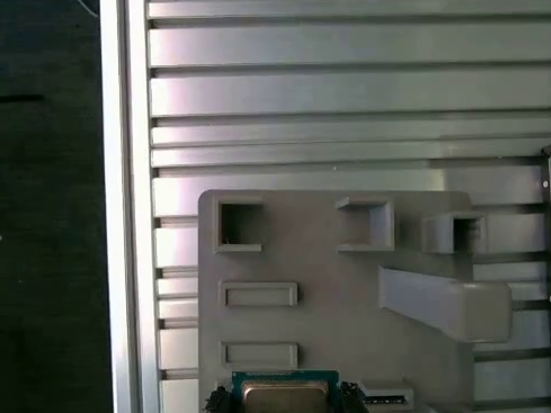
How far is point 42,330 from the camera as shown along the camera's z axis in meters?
1.13

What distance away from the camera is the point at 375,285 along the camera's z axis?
0.35 meters

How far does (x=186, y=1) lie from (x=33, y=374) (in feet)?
3.67

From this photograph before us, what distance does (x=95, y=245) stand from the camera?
115.9 cm

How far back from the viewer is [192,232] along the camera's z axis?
35.0cm

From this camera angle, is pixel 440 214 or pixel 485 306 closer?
pixel 485 306

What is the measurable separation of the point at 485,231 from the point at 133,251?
0.870ft

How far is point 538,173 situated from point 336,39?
0.655 feet

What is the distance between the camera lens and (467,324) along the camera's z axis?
0.21m

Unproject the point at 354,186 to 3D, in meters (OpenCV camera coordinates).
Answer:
(0.063, -0.016, 0.362)

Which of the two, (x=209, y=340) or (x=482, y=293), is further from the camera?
(x=209, y=340)

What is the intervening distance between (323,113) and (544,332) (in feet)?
0.84

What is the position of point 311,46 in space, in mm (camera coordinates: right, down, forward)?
(29, -129, 369)

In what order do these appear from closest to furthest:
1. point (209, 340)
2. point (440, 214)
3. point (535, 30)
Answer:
1. point (209, 340)
2. point (440, 214)
3. point (535, 30)

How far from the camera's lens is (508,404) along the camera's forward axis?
0.36m

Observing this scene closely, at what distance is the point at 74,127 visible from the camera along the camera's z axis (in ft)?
3.89

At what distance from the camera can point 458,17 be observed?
1.251 feet

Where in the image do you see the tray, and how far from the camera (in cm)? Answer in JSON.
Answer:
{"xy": [349, 296], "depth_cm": 34.8}
